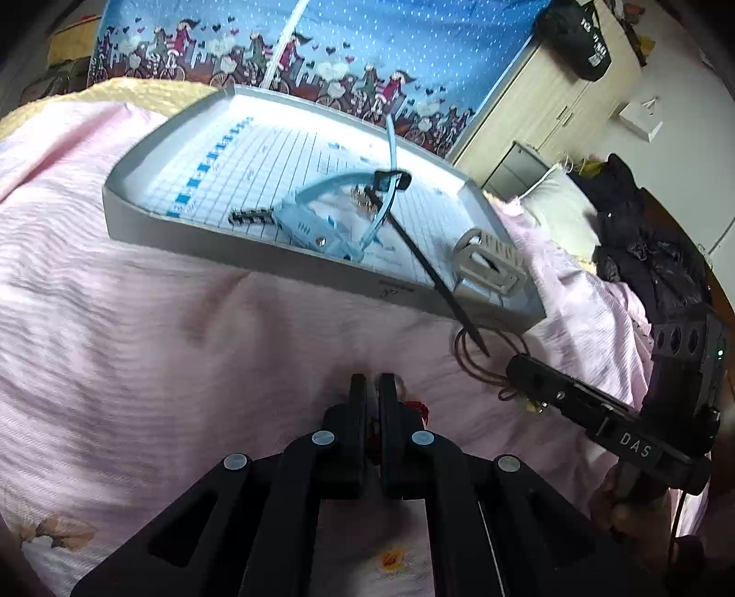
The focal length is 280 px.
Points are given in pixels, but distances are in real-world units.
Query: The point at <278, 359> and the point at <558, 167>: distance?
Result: 43.7 inches
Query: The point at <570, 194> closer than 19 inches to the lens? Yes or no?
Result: no
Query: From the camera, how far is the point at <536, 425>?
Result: 6.5 inches
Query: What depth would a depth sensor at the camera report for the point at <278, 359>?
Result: 4.8 inches
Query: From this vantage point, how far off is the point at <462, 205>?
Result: 14.0 inches
